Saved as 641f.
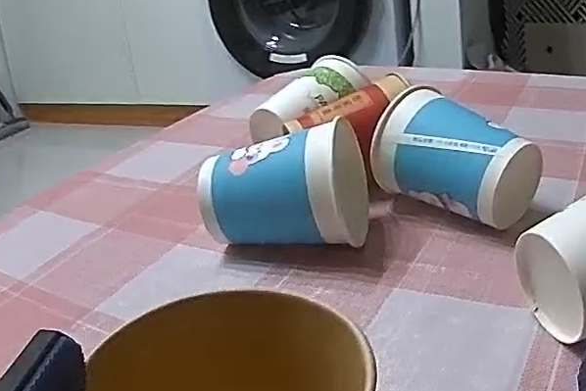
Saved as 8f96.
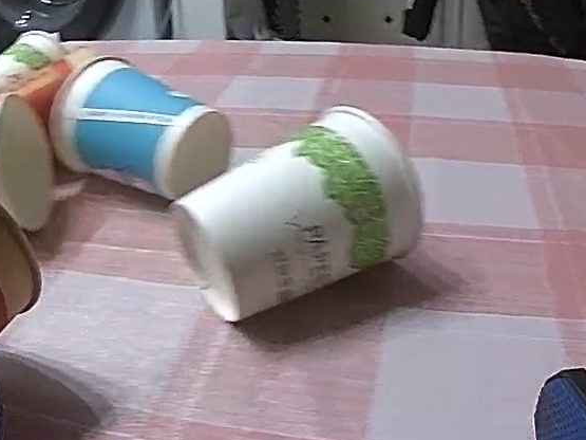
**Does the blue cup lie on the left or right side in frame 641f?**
right

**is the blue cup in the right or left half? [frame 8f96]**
left

